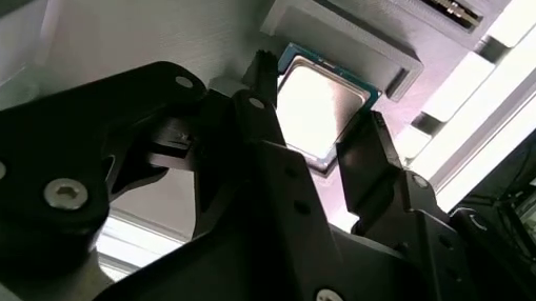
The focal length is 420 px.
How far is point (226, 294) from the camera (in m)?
0.07
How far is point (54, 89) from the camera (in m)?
0.17
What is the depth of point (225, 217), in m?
0.09
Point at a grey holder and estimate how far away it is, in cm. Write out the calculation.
Position in the image: (300, 17)
Edge pixels: (273, 5), (415, 79)
Size in pixels = √((415 - 273)² + (79 - 5)²) = 160 px
Actual size ≈ 5.7 cm
Distance = focal length × actual size / size in pixels = 420 × 5.7 / 160 = 15.0 cm
